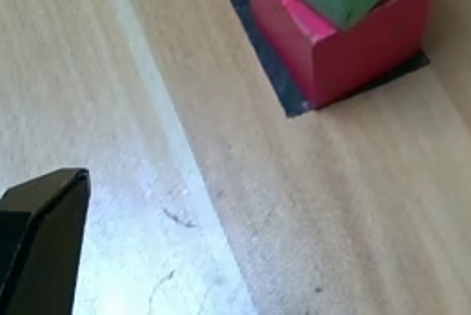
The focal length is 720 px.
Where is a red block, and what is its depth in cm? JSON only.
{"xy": [328, 60], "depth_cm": 20.3}
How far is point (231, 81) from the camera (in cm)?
23.4
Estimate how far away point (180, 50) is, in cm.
24.1
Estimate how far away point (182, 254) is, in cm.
21.2
